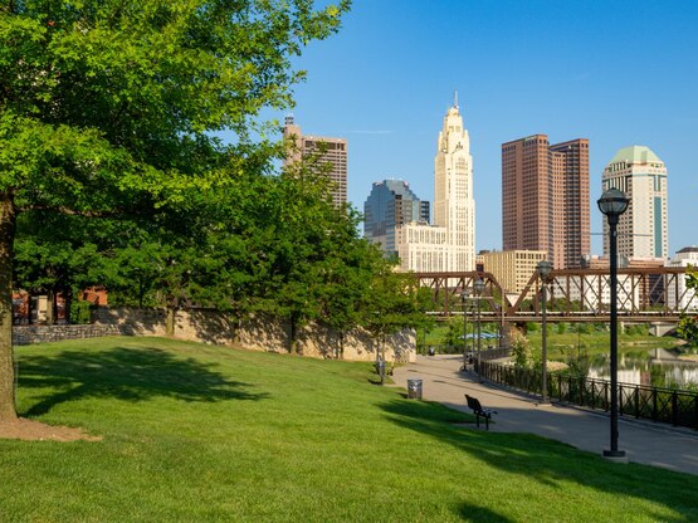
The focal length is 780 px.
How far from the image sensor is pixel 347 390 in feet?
103

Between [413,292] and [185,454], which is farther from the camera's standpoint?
[413,292]

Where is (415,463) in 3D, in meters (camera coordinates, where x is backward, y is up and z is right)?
(-14.05, -3.63, 1.20)

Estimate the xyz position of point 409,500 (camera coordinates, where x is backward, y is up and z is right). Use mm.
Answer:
(-10911, -3345, 842)

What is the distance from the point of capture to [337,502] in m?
10.5

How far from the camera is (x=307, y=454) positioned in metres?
14.0

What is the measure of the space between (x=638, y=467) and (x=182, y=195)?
37.4 feet

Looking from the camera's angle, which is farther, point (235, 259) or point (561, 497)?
point (235, 259)

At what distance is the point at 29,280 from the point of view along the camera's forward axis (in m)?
45.5

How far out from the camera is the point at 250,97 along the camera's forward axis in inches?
637

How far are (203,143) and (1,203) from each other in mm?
4092

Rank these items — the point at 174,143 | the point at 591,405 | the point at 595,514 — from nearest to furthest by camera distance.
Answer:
the point at 595,514, the point at 174,143, the point at 591,405

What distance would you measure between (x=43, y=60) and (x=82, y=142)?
4.97 ft

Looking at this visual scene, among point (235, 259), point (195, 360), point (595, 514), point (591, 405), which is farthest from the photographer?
point (235, 259)

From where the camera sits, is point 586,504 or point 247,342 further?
point 247,342

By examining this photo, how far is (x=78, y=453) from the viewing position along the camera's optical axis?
12.1 metres

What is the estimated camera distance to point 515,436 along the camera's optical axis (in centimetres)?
2119

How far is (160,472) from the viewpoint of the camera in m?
11.4

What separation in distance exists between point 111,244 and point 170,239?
98.7ft

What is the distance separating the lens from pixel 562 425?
83.5 feet

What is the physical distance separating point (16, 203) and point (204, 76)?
4.74 meters

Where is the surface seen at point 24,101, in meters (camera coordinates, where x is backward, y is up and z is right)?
(-13.77, 2.85, -5.76)

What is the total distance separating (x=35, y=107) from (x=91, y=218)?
359 cm
